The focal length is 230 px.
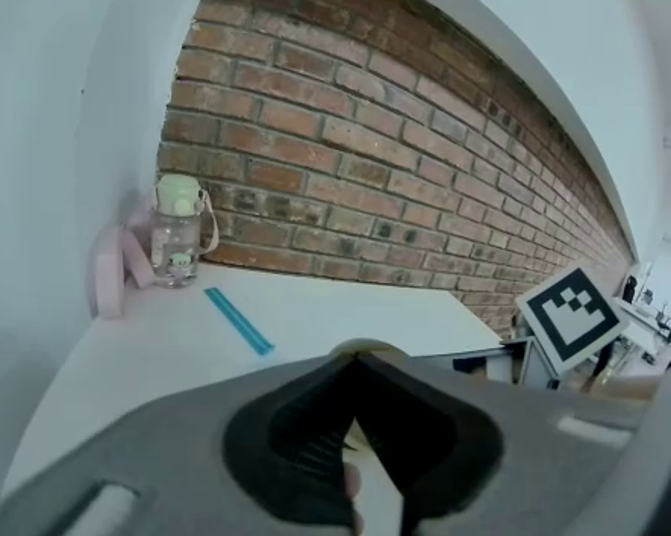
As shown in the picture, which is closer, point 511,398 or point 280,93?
point 511,398

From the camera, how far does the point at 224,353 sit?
0.959ft

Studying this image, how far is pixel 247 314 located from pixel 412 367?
34.1 cm

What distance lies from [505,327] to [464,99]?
1.054 m

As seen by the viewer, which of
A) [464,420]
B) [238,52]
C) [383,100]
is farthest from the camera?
[383,100]

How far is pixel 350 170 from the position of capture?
459 mm

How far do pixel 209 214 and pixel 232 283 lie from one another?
0.142 m

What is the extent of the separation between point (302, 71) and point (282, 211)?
0.282 metres

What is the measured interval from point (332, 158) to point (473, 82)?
1.419 ft

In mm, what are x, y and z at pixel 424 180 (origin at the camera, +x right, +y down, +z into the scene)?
(219, -214, 511)

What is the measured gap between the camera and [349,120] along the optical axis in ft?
1.344

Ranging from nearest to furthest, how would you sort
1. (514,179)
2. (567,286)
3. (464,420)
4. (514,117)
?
(464,420) → (567,286) → (514,117) → (514,179)

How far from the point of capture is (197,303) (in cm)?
35.8

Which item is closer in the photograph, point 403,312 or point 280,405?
point 280,405

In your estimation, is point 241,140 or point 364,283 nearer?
point 241,140

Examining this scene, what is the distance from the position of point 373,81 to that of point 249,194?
1.145ft

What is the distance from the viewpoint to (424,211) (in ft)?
1.803

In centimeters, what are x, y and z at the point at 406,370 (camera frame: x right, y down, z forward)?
(2.8, 4.2, 8.7)

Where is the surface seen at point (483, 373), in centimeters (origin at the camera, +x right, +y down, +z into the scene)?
(11.6, 8.7, 15.4)

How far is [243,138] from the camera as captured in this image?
1.253 ft

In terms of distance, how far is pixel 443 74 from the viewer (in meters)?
0.394

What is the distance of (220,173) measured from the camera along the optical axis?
40.0cm

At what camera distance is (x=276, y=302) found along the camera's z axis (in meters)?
0.428
